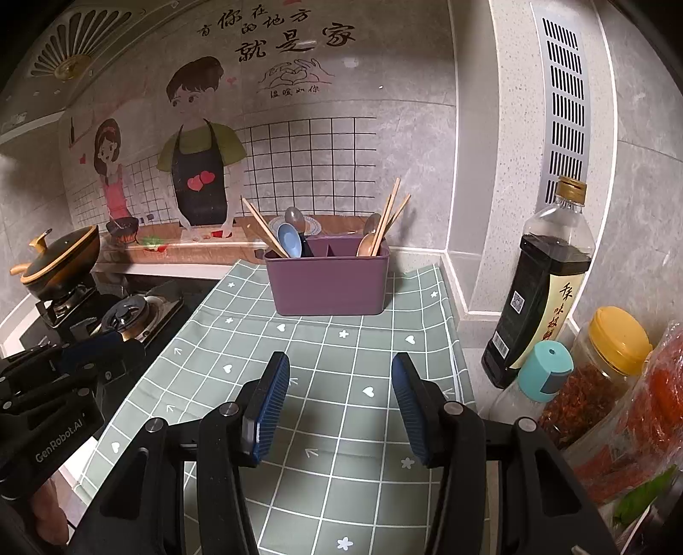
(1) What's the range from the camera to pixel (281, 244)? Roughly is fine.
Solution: Approximately 42 centimetres.
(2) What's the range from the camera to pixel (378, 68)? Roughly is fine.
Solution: Approximately 33 centimetres.
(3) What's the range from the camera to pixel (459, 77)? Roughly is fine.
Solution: Approximately 30 centimetres.
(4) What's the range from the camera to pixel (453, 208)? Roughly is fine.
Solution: Approximately 44 centimetres.
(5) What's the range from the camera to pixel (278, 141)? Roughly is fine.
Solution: Approximately 43 centimetres.
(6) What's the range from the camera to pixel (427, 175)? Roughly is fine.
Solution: Approximately 42 centimetres.
